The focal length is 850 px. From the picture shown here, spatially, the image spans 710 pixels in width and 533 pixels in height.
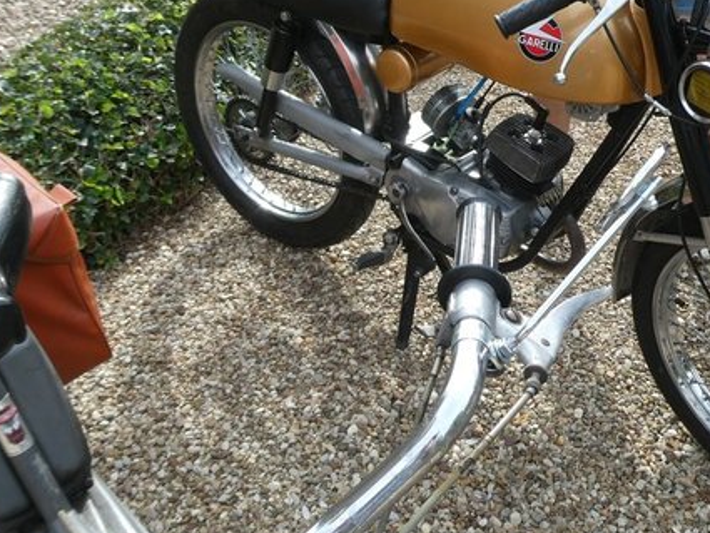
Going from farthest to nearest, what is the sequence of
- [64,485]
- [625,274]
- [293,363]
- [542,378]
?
[293,363] → [625,274] → [64,485] → [542,378]

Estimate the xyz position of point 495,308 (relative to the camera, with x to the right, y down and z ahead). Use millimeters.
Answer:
(228, 67, 1387)

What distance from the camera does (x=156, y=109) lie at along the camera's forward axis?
321cm

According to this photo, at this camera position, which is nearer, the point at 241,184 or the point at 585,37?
the point at 585,37

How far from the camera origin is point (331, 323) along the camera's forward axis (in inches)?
108

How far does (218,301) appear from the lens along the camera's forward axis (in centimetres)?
286

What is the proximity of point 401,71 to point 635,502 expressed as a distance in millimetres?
1234

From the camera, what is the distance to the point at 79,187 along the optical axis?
2.92 meters

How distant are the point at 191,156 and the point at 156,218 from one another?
266 mm

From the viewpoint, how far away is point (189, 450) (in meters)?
2.42

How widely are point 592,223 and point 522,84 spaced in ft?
4.57

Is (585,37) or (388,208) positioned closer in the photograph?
(585,37)

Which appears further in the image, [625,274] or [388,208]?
[388,208]

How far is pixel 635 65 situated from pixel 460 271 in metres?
0.63

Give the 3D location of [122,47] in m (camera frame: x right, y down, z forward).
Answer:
(-0.93, -0.88, 3.41)

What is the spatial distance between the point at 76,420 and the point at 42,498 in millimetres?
146

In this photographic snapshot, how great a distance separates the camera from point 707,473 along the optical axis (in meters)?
2.21

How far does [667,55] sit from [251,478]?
1.49m

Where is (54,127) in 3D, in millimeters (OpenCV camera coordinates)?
(-1058, -491, 3017)

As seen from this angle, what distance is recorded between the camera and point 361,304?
2.79 metres

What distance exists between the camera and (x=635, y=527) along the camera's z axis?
2.12 m

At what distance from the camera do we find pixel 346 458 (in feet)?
7.73

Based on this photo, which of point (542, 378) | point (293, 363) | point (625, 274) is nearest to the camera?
point (542, 378)
